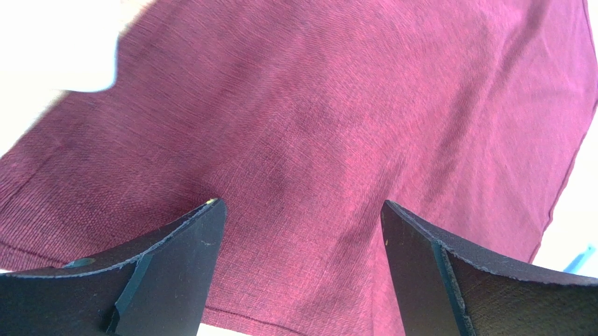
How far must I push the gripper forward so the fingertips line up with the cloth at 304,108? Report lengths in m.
0.06
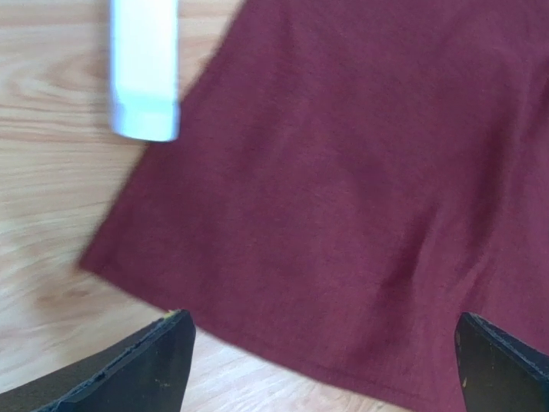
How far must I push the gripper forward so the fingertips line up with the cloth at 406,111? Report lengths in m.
0.23
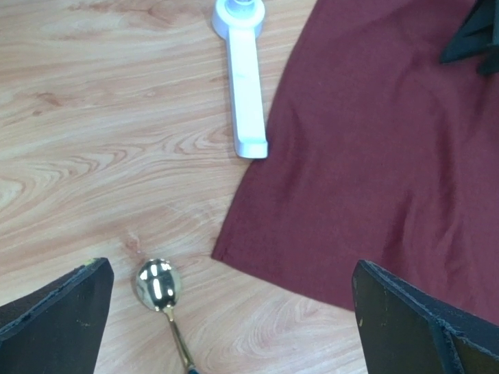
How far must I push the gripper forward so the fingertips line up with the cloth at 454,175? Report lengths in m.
0.28
